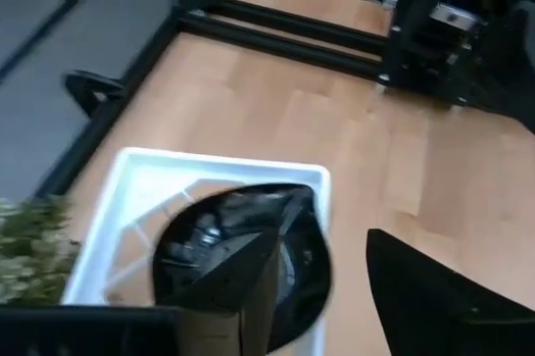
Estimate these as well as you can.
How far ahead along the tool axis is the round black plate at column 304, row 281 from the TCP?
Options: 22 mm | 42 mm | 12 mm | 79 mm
42 mm
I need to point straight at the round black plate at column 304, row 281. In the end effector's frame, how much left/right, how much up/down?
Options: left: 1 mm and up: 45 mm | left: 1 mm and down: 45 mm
left: 1 mm and down: 45 mm
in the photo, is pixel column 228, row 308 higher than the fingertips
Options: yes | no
no
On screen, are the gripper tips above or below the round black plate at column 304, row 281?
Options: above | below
above
